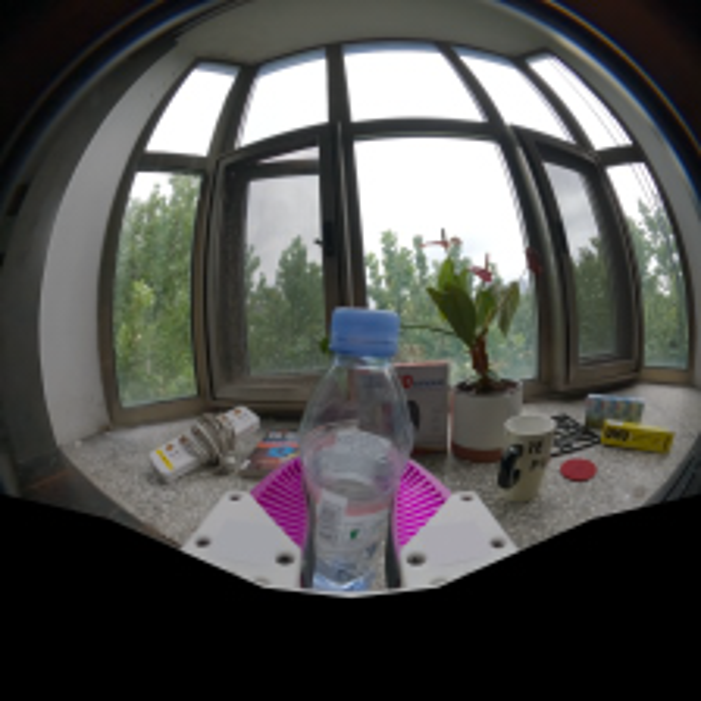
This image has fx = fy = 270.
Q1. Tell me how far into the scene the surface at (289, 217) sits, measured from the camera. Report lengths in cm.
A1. 90.7 centimetres

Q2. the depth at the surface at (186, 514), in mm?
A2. 338 millimetres

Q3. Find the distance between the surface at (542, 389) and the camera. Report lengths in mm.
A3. 825 millimetres

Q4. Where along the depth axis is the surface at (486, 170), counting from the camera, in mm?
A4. 817 millimetres

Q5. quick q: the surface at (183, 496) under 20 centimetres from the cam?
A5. nope

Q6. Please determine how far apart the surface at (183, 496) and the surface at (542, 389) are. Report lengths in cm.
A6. 113.2 centimetres

